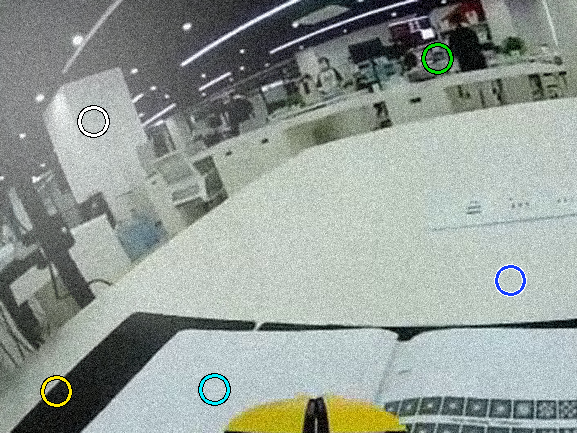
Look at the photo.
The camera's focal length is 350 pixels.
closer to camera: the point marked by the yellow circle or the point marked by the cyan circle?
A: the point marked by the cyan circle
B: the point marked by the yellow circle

A

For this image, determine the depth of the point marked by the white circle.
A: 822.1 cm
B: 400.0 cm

B

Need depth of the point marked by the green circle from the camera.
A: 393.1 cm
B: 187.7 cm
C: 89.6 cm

A

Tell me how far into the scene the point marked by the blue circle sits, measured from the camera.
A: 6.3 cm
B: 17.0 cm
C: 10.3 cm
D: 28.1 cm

B

